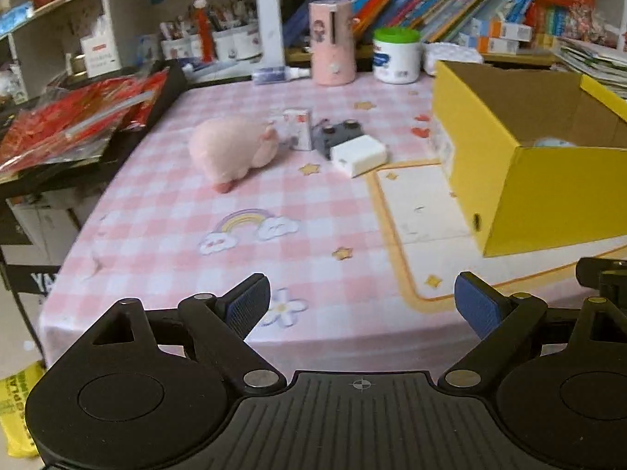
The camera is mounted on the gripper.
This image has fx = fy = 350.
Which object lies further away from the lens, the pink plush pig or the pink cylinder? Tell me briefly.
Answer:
The pink cylinder is deeper.
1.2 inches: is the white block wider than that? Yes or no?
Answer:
yes
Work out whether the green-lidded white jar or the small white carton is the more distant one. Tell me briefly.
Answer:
It's the green-lidded white jar.
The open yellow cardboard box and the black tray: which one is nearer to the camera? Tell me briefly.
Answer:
Closer: the open yellow cardboard box
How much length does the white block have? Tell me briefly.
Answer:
Somewhere around 2.6 inches.
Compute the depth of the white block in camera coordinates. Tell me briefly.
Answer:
15.9 inches from the camera.
